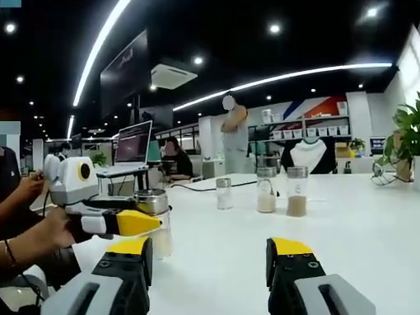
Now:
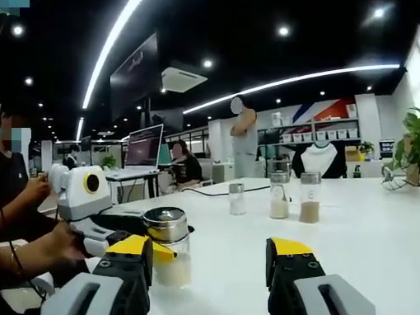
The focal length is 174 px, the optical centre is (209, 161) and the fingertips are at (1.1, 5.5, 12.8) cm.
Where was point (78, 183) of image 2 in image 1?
[73, 170]
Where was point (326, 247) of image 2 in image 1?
[317, 242]
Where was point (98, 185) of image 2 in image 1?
[89, 173]
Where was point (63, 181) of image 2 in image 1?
[58, 170]
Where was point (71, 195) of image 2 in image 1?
[66, 181]
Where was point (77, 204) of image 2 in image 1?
[72, 189]
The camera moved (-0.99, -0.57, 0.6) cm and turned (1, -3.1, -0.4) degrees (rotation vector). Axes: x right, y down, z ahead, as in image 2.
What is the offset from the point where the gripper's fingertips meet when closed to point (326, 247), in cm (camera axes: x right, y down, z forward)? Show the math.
In image 1: (317, 242)
Lens distortion: too large to triangulate
Depth ≈ 23.5 cm
Right of the camera ≈ 21.5 cm
Down from the camera ≈ 15.8 cm
From the fingertips = (right, down, depth) − fingertips = (21.5, 15.8, 23.5) − (1.1, 5.5, 12.8) = (20.4, 10.3, 10.7) cm
Between the fingers? no
